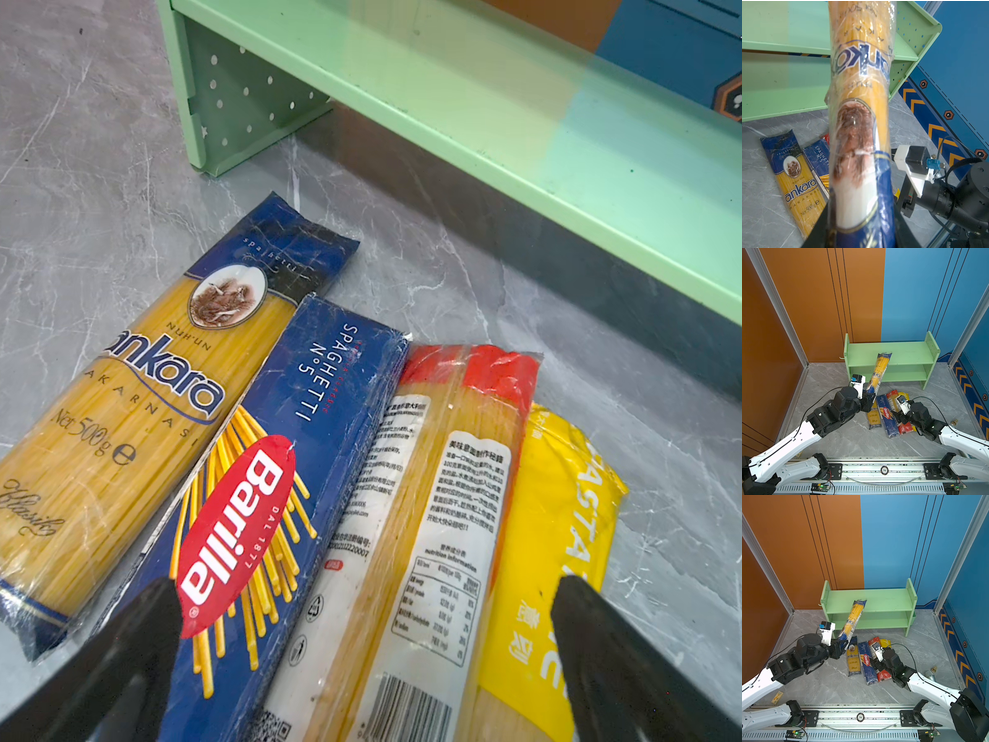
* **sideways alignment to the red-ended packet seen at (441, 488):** Right: 1.4 in
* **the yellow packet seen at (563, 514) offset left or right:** Right: 4.0 in
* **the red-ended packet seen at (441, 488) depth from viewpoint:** 7.8 in
